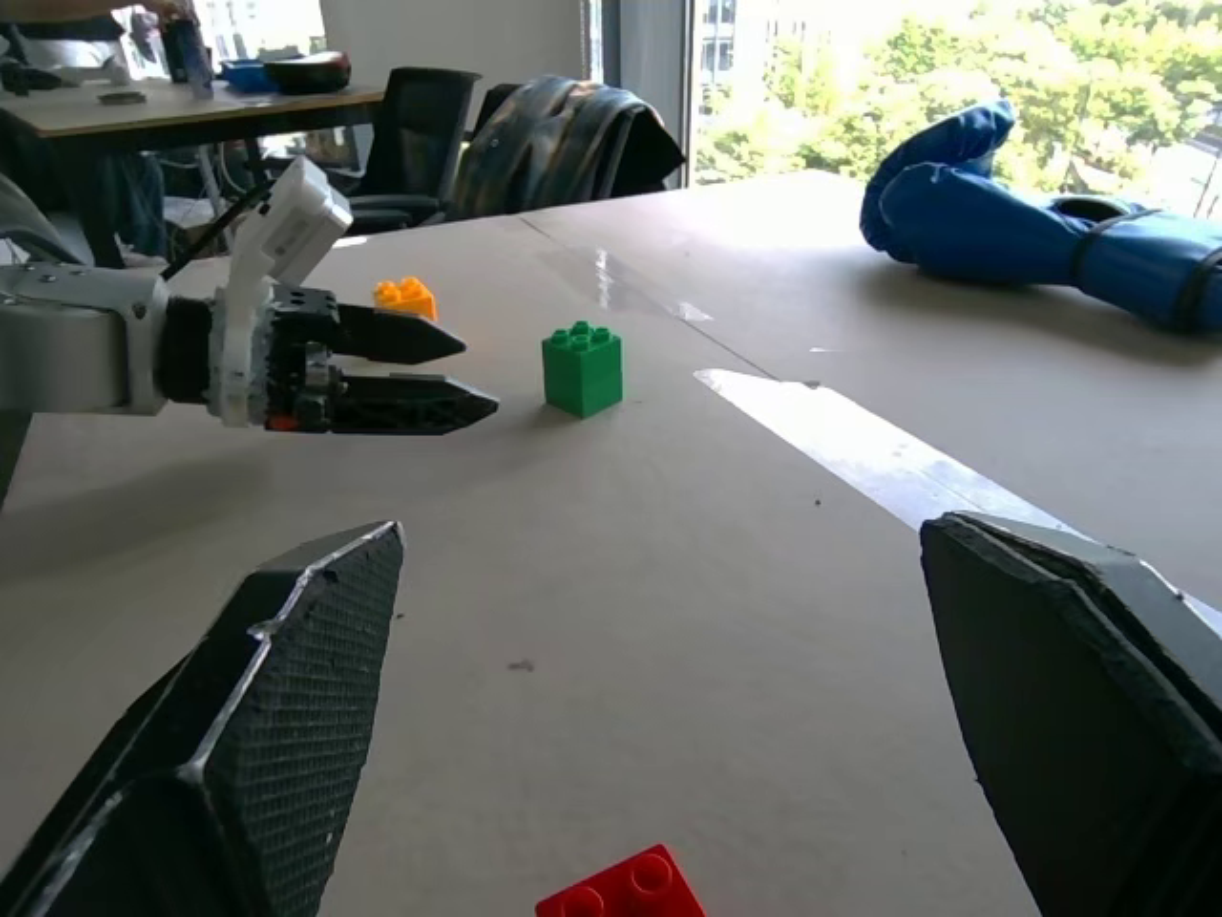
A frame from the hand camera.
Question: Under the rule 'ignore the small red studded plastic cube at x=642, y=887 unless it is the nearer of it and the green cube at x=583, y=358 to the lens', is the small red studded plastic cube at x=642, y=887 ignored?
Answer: No

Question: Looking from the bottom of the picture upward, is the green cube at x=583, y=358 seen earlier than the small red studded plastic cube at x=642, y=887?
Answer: No

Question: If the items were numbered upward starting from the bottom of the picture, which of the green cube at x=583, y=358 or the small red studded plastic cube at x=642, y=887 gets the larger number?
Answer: The green cube

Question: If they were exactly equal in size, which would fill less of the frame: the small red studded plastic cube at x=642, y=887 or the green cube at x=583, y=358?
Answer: The green cube

